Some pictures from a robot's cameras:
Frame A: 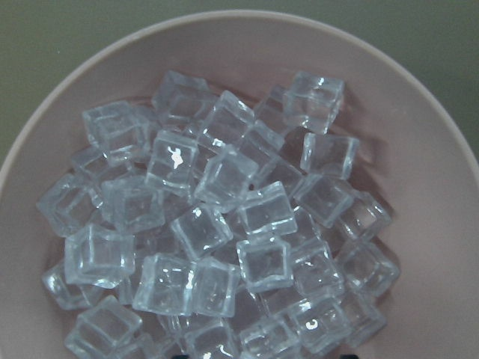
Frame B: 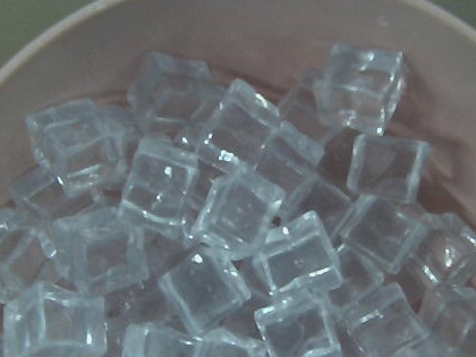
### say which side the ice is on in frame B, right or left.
left

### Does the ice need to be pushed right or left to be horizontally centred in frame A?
right

